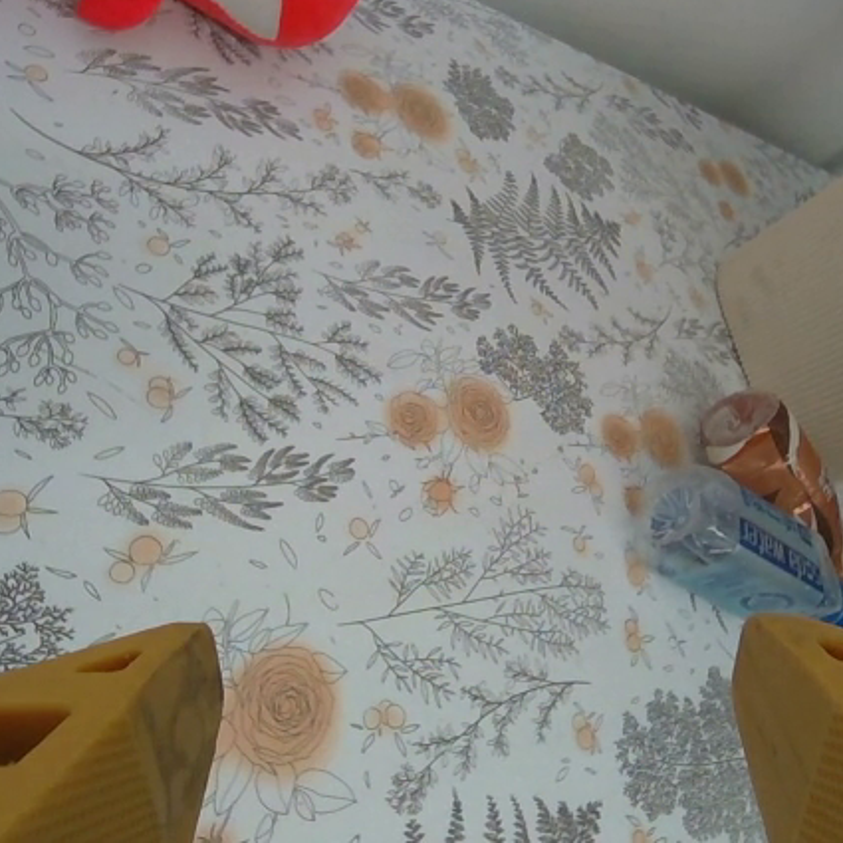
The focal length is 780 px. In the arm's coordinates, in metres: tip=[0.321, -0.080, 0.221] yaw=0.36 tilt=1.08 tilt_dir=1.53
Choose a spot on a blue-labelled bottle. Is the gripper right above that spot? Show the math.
Blue-labelled bottle: pixel (738, 542)
Spot straight below the gripper: (80, 745)
Offset right in the picture ≈ 0.287 m
Offset up in the picture ≈ 0.101 m
Picture right, in the arm's axes = (cos(yaw), sin(yaw)) = (cos(0.36), sin(0.36)) = (0.936, 0.352)
Picture up, in the arm's axes = (-sin(yaw), cos(yaw)) = (-0.352, 0.936)
Move = offset right × picture right + offset up × picture up = 0.287 × (0.936, 0.352) + 0.101 × (-0.352, 0.936) = (0.233, 0.196) m
Target = tip + move = (0.321, -0.080) + (0.233, 0.196) = (0.554, 0.116) m
Length of the move = √(0.233² + 0.196²) = 0.304 m
Lined up (within 0.02 m)? 0.304 ≥ 0.02, so no
